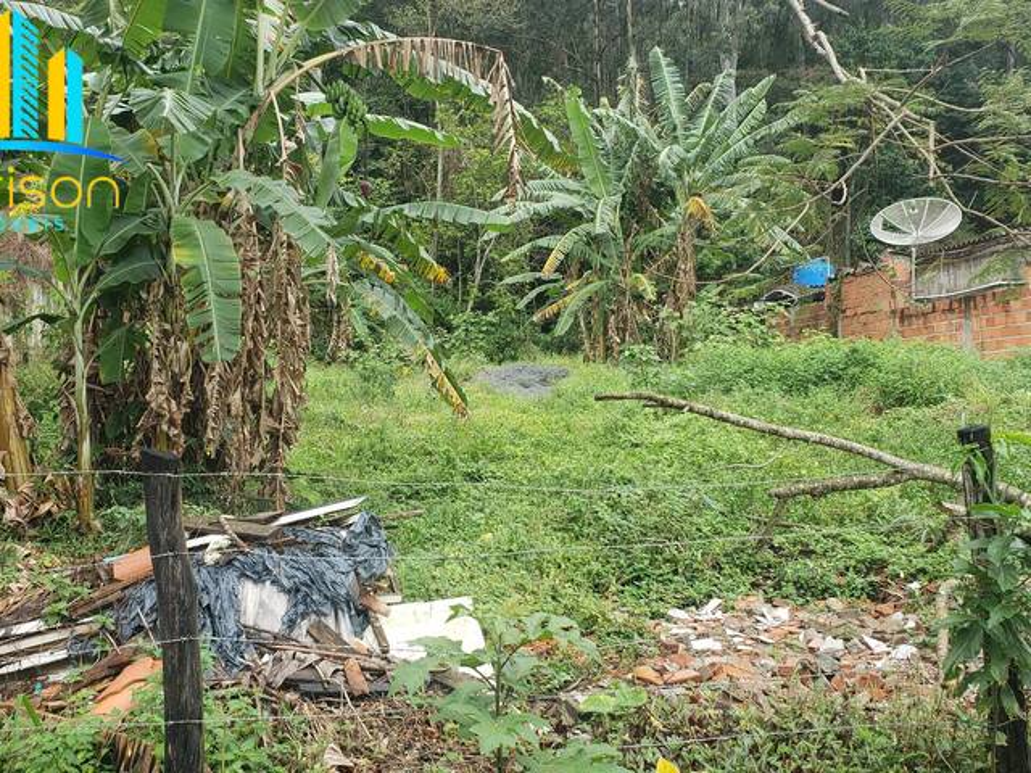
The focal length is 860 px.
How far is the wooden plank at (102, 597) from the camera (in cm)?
455.5
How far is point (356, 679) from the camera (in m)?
4.12
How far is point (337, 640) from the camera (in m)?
4.55
